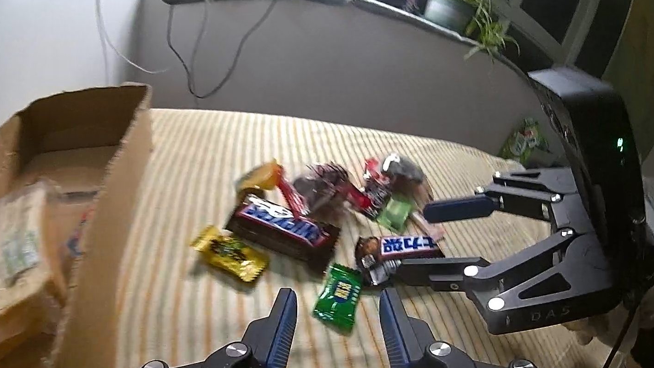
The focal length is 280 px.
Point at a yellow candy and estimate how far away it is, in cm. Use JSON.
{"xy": [231, 252], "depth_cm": 16.9}
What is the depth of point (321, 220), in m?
0.219
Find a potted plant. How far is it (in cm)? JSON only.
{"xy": [450, 7], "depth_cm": 56.3}
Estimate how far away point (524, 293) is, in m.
0.108
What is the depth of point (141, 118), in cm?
16.0
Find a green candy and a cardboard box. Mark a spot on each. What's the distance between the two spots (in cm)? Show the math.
Green candy: at (338, 296), depth ≈ 17.1 cm
Cardboard box: at (109, 211), depth ≈ 11.4 cm
Gap in the image plane ≈ 13.2 cm
Depth gap = 17.1 − 11.4 = 5.7 cm
Straight-line distance = √(gap in the image plane² + depth gap²) = √(13.2² + 5.7²) = 14.4 cm
